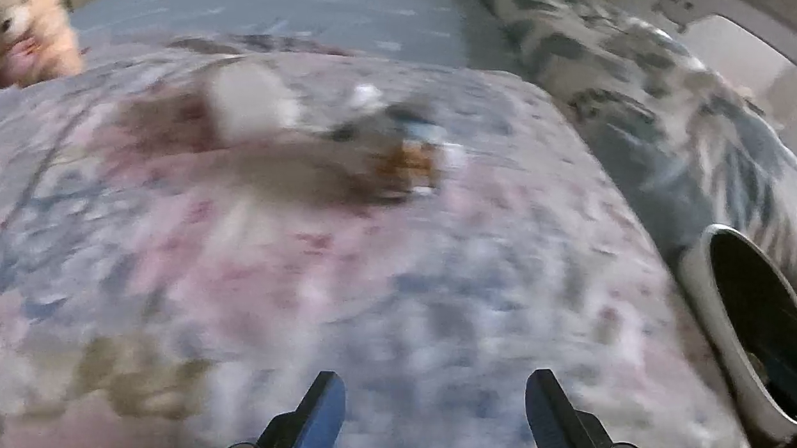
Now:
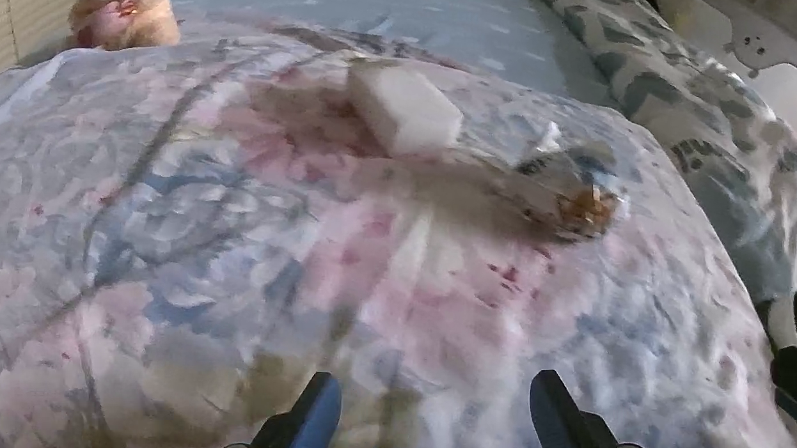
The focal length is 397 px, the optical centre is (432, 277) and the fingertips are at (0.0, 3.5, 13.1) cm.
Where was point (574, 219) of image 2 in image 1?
[387, 176]
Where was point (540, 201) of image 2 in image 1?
[352, 163]
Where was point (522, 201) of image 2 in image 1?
[340, 167]
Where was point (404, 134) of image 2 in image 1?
[234, 124]
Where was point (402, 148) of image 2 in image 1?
[234, 138]
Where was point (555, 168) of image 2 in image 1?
[366, 128]
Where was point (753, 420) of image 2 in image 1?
[653, 378]
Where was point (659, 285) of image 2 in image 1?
[514, 236]
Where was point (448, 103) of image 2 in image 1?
[280, 88]
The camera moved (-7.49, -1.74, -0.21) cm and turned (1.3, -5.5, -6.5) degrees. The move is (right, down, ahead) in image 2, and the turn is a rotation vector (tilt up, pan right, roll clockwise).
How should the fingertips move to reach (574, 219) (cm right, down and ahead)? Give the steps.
Match in image 1: (387, 176)
Lens distortion: small
Without the rotation = (387, 176) rotated by (-1.3, 5.5, 6.5) degrees = (436, 184)
Parallax in x = 436 - 574 = -138 px
Pixels from centre = 436 - 432 = 4 px
Depth = (focal length * move right - pixels from centre * move ahead) / parallax = (397 * (-7.49) - 4 * (-0.21)) / (-138) = (-2973.53 - (-0.84)) / (-138) = -2972.69 / (-138) = 21.5 cm
Right of the camera ≈ 8.1 cm
Down from the camera ≈ -3.3 cm
Offset = (right, down, depth) - fingertips = (8.1, -3.3, 21.5) - (0.0, 3.5, 13.1) = (8.1, -6.8, 8.4) cm
Between the fingers? no
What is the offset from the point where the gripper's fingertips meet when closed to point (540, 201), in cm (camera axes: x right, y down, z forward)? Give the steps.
Match in image 1: (352, 163)
Lens distortion: small
Without the rotation = (352, 163) rotated by (-1.3, 5.5, 6.5) degrees = (404, 168)
Parallax in x = 404 - 540 = -136 px
Pixels from centre = 404 - 432 = -28 px
Depth = (focal length * move right - pixels from centre * move ahead) / parallax = (397 * (-7.49) - (-28) * (-0.21)) / (-136) = (-2973.53 - 5.88) / (-136) = -2979.41 / (-136) = 21.9 cm
Right of the camera ≈ 6.3 cm
Down from the camera ≈ -4.4 cm
Offset = (right, down, depth) - fingertips = (6.3, -4.4, 21.9) - (0.0, 3.5, 13.1) = (6.3, -7.9, 8.8) cm
Between the fingers? no
